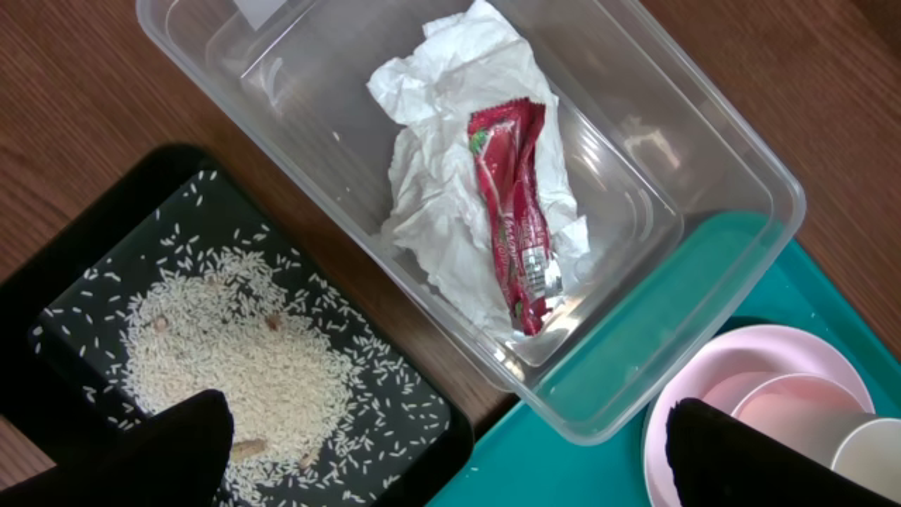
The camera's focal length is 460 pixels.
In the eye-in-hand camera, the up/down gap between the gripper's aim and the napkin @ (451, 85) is 0.04 m up.
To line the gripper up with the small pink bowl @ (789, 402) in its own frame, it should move 0.23 m right and 0.15 m down.
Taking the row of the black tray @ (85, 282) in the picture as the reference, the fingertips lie below it.
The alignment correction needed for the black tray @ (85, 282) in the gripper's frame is 0.24 m left and 0.07 m down.
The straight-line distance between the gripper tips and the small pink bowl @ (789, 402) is 0.31 m.
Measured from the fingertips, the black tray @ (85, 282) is 0.31 m away.
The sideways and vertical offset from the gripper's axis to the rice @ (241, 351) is 0.14 m left and 0.12 m down.
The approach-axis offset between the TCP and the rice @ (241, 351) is 0.18 m.
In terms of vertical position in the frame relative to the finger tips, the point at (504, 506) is further down.
